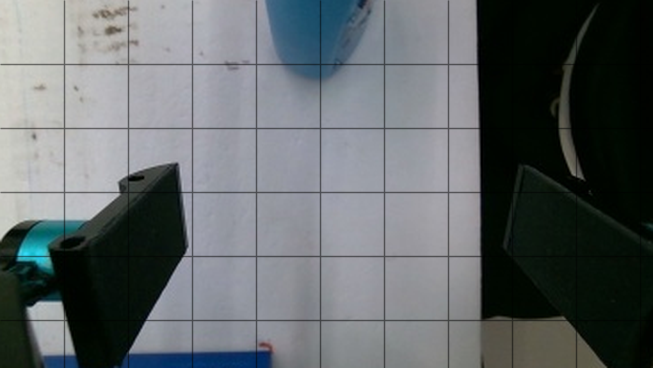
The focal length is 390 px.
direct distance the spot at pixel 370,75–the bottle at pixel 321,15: 10.3 centimetres
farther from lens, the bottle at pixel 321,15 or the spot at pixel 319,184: The spot at pixel 319,184
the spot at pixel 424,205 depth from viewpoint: 26.1 centimetres
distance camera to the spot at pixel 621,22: 32.3 centimetres
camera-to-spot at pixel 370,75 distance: 25.4 centimetres
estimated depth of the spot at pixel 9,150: 24.1 centimetres
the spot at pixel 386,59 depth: 25.4 centimetres
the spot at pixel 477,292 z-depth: 26.6 centimetres
